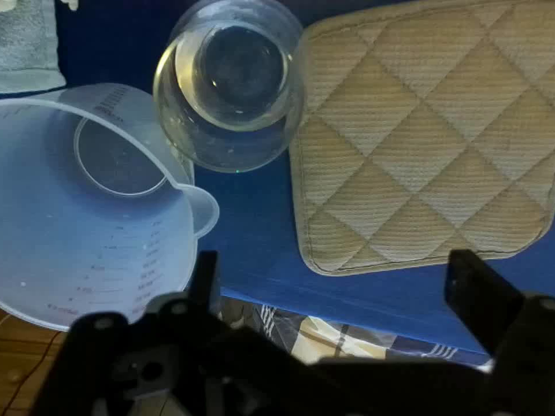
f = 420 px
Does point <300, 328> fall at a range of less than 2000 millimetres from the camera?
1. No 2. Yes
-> 2
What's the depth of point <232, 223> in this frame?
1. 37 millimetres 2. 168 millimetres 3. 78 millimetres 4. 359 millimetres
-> 4
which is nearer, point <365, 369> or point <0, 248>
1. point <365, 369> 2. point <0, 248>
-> 1
